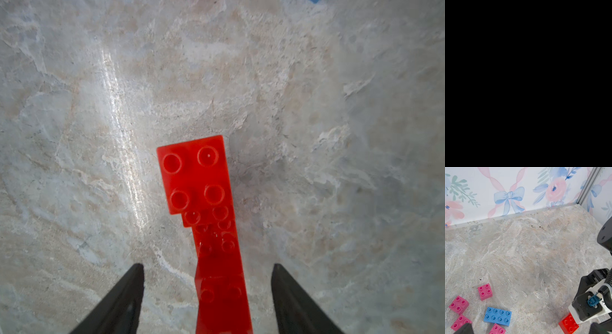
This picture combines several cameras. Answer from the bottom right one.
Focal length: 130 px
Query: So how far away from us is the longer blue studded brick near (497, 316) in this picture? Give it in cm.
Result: 31.4 centimeters
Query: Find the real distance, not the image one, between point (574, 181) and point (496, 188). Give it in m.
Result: 0.451 meters
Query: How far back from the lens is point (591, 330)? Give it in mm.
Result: 88 millimeters
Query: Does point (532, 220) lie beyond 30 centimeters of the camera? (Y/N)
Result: Y
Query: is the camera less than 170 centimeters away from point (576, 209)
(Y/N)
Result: Y
